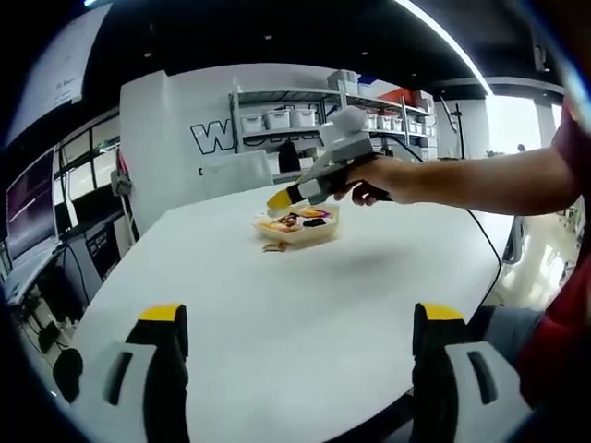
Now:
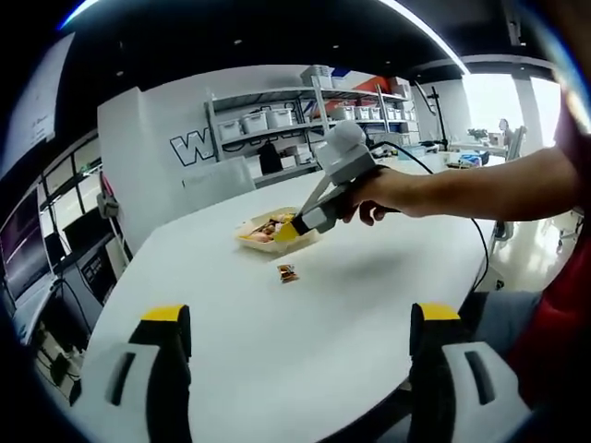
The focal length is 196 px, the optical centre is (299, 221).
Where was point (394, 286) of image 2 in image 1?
[411, 288]
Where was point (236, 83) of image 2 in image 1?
[263, 79]
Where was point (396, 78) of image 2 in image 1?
[421, 92]
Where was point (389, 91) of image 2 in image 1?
[412, 104]
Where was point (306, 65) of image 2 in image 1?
[333, 69]
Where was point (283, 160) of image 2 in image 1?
[301, 160]
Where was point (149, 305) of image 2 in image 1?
[153, 282]
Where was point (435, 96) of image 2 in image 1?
[458, 113]
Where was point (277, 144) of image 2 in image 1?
[297, 144]
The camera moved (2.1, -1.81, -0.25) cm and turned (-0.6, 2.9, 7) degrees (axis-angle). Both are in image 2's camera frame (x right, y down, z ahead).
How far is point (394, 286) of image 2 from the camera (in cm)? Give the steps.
Same point in image 1: (411, 288)
Lens distortion: too large to triangulate
Estimated depth ≈ 23.1 cm
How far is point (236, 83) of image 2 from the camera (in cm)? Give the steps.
Same point in image 1: (263, 79)
Lens distortion: too large to triangulate
Estimated depth ≈ 234.4 cm
